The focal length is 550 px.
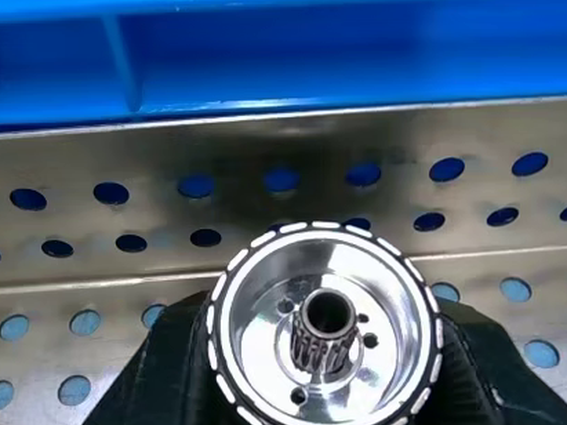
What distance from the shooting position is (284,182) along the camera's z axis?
0.328ft

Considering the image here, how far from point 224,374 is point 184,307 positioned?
15 millimetres

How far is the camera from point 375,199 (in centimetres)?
10.6

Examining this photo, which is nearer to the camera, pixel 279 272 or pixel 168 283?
pixel 279 272

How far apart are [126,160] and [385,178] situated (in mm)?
47

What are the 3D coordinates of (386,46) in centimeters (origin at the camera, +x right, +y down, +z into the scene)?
(1.7, -2.8, 9.5)

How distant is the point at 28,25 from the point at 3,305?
0.06 m

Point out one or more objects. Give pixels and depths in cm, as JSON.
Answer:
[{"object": "silvery roller", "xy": [322, 335], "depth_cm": 7.6}]

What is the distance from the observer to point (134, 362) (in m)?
0.07

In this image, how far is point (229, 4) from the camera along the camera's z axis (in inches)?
2.98

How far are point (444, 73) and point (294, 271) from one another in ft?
0.13

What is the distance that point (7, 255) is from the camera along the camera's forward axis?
0.350 feet

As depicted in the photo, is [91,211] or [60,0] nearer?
[60,0]

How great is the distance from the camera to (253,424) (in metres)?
0.07

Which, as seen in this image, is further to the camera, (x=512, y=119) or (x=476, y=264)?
(x=476, y=264)

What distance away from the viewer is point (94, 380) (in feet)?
0.33

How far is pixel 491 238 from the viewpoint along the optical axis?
0.386 ft

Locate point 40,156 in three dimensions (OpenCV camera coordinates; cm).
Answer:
(-4.0, -0.9, 8.7)
